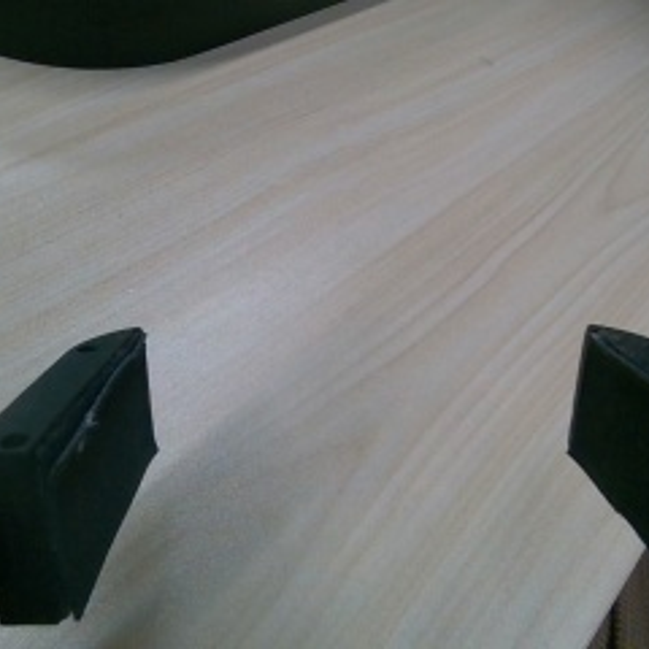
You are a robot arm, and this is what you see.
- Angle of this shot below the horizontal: 56 deg
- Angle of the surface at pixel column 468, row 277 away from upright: 90 deg
